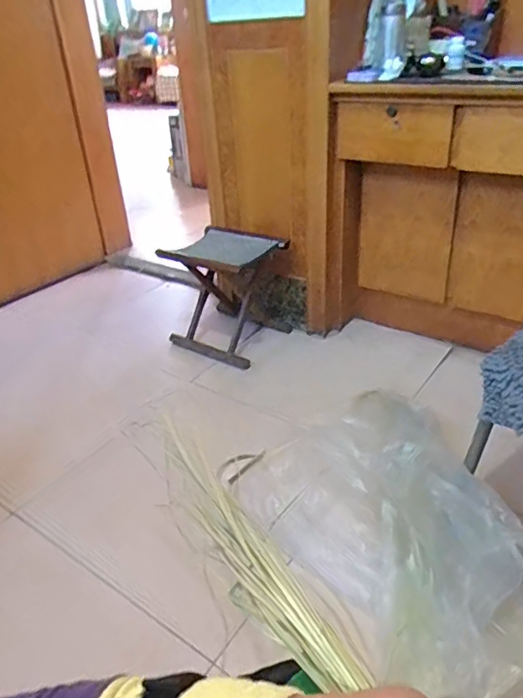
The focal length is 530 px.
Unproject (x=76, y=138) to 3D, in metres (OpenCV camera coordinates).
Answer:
(-0.749, -0.851, 2.155)

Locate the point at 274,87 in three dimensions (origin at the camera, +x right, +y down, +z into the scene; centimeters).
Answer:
(3.6, -72.8, 148.2)

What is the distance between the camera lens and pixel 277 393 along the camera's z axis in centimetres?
151.9

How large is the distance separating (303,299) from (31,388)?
38.55 inches

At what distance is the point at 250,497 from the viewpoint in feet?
3.735

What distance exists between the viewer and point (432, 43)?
5.000ft

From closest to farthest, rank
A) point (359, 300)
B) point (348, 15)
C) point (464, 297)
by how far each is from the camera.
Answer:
point (348, 15)
point (464, 297)
point (359, 300)

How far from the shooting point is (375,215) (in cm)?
163.2

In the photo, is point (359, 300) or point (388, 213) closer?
point (388, 213)

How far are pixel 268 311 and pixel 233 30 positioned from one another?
845 millimetres

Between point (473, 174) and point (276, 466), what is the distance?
93.3cm

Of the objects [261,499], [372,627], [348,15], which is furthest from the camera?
[348,15]

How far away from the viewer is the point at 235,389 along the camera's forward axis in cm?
160.0

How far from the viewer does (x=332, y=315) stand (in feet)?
5.989

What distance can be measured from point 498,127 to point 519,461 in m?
0.786

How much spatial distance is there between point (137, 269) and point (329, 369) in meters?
1.042

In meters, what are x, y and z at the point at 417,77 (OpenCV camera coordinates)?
(0.400, -0.694, 1.360)

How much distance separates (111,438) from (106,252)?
1.622 m

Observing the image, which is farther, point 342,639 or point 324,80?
point 324,80

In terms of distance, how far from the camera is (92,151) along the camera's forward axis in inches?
91.89

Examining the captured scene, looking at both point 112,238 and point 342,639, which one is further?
point 112,238

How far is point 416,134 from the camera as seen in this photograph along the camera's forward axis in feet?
4.443

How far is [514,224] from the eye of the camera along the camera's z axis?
1.430 meters
